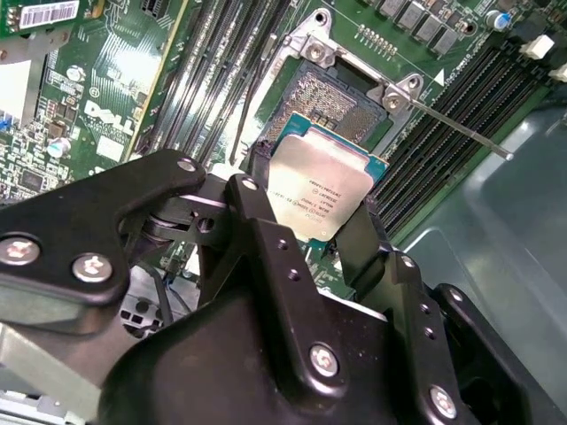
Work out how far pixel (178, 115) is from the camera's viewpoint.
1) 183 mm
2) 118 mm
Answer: 1
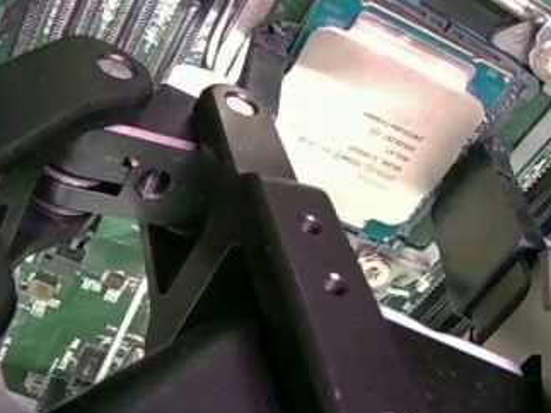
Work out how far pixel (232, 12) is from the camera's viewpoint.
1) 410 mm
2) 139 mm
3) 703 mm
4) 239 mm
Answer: 2
